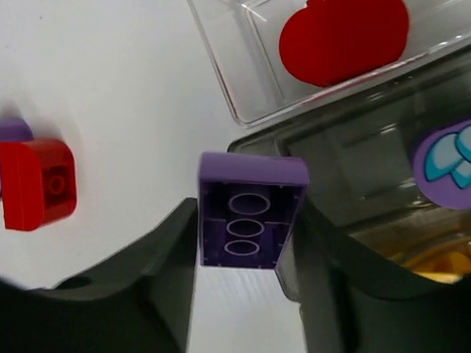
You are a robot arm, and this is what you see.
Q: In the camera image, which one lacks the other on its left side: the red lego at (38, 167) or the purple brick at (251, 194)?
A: The red lego
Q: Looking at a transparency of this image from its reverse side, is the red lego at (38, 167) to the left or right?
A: Right
